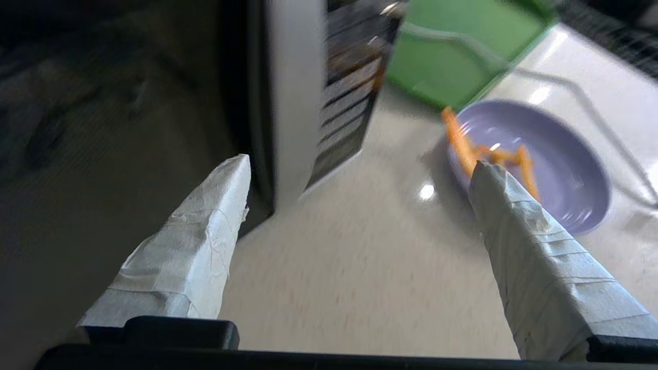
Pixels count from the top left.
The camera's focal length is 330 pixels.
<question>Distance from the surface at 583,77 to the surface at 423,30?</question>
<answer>The straight-line distance between the surface at 423,30 and the surface at 583,77 is 10.3 inches.</answer>
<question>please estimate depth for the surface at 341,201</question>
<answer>From the viewpoint of this photo, the surface at 341,201 is 13.3 inches away.</answer>
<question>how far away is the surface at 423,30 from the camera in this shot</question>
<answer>Measured from the camera, the surface at 423,30 is 19.9 inches away.</answer>
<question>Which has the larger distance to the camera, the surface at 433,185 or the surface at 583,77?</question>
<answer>Comparing the surface at 433,185 with the surface at 583,77, the object at greater depth is the surface at 583,77.</answer>
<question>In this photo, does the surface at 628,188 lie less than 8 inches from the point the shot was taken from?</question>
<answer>No.</answer>
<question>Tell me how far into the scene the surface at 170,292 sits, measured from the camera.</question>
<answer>The surface at 170,292 lies at roughly 2.7 inches from the camera.</answer>
